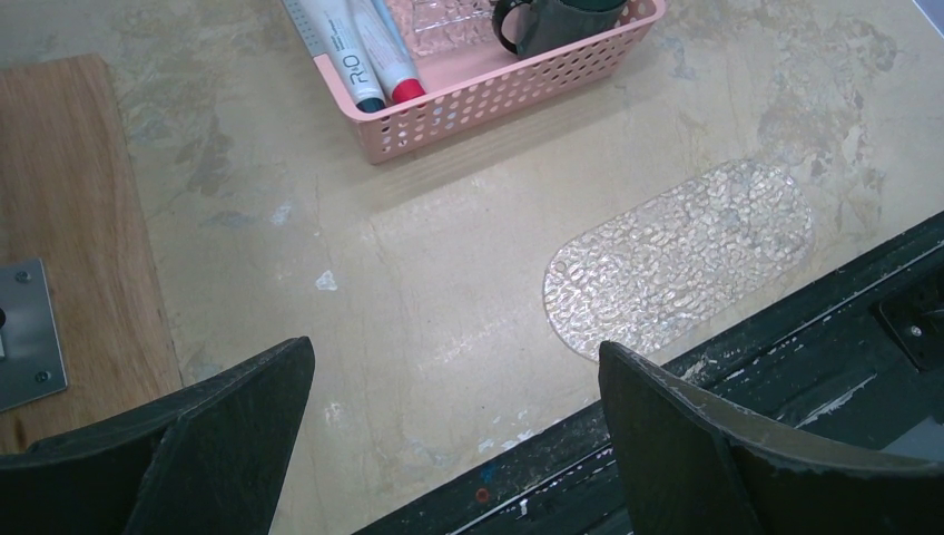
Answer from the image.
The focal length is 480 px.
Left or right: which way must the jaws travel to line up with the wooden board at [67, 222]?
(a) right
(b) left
b
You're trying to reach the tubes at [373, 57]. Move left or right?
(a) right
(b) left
b
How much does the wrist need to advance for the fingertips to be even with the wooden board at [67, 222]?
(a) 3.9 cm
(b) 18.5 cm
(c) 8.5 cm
b
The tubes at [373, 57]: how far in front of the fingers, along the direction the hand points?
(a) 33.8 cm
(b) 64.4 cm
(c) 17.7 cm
a
